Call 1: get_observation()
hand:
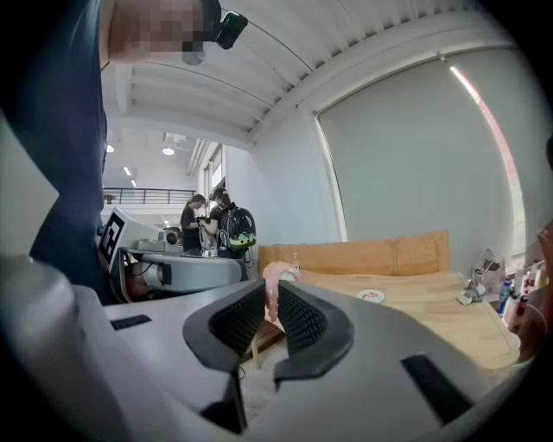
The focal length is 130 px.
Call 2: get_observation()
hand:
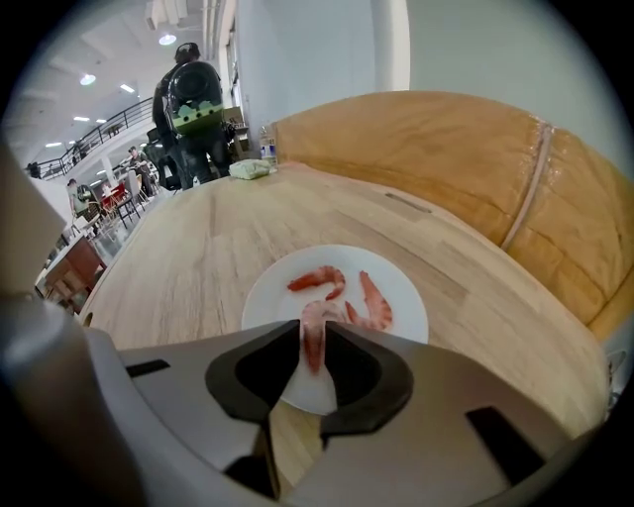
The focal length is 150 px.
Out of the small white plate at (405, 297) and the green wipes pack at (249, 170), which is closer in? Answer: small white plate
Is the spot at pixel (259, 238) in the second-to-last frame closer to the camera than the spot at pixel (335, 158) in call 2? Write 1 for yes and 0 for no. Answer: 0
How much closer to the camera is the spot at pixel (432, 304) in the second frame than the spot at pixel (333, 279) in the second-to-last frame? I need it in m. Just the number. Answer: 0.8
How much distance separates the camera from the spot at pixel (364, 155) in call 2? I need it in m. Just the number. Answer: 0.4
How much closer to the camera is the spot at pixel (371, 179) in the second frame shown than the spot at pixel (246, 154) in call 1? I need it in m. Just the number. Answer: 1.9
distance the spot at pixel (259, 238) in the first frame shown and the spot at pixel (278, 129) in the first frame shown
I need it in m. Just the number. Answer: 1.7
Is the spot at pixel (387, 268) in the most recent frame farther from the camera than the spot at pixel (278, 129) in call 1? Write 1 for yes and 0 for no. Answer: 0
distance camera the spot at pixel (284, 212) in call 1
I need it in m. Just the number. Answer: 1.6
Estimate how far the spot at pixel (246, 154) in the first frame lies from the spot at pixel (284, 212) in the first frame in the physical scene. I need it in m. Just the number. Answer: 1.5
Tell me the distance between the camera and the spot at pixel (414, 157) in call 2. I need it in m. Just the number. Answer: 0.3
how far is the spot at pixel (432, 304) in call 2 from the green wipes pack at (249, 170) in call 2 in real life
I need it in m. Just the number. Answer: 0.6
